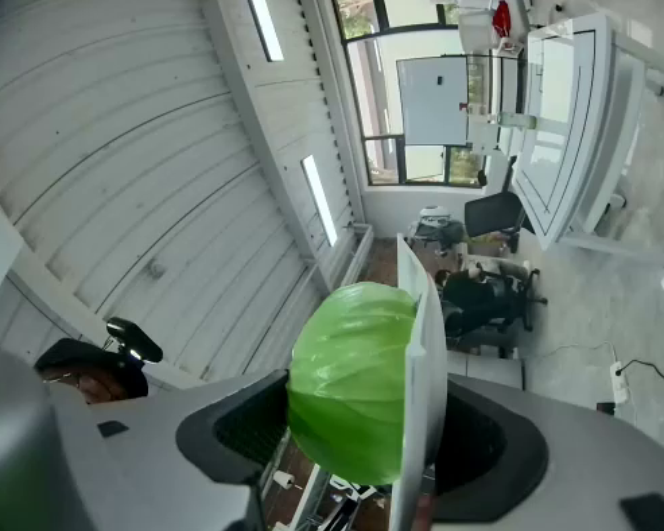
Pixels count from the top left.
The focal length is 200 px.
### The spot at (404, 200) closer than the spot at (185, 342)?
Nope.

### Tell me the depth offset from the spot at (299, 317) to the spot at (367, 268). No need to be exact.
I'd say 1.1 meters.

### How far does the camera sit from the spot at (377, 186)? No need to be exact.
Its depth is about 3.9 meters.

